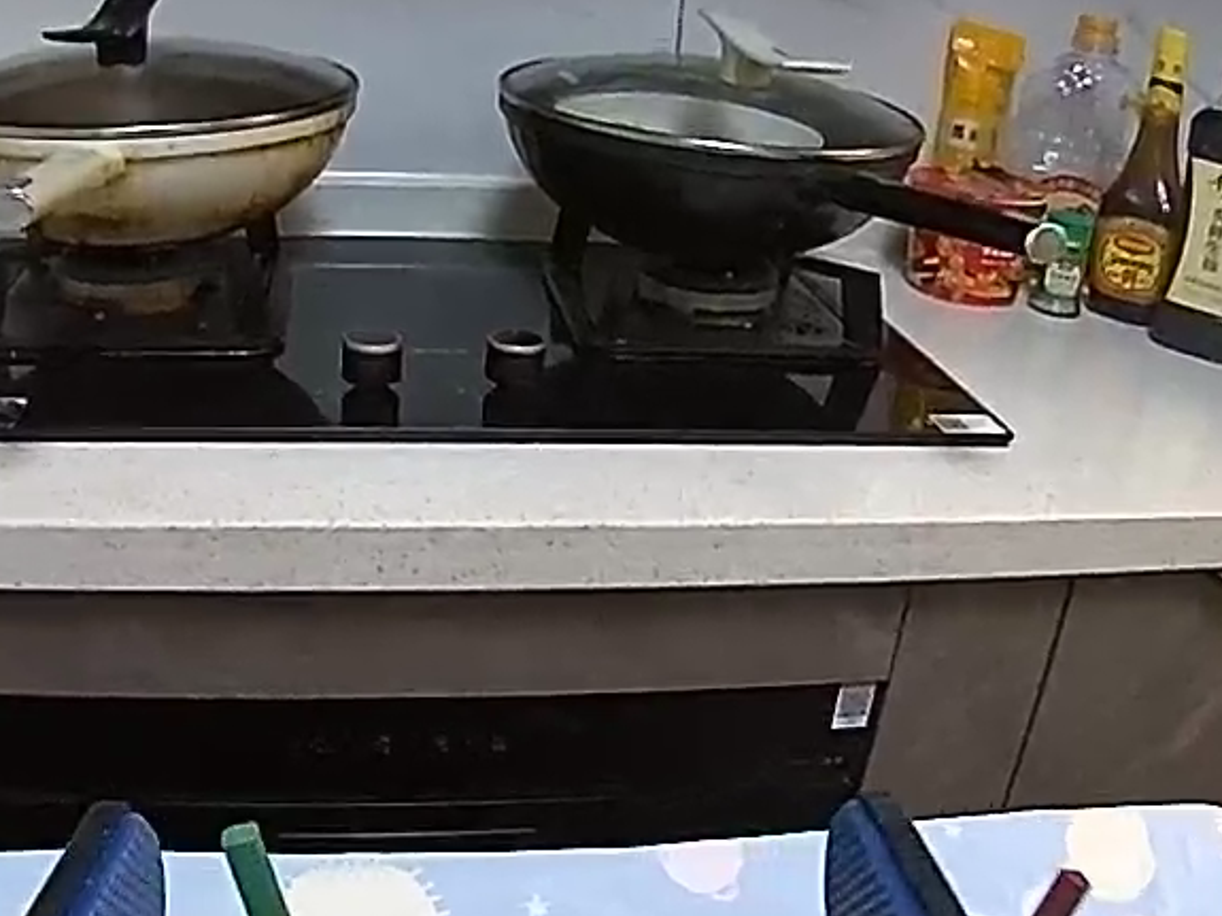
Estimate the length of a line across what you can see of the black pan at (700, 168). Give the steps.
Actual span ≈ 14.4 cm
Opposite edges: (751, 270), (774, 75)
Apparent span = √((774 − 751)² + (270 − 75)²) = 196 px
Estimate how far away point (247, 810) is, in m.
0.772
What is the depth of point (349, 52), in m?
1.144
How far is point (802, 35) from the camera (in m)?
1.183
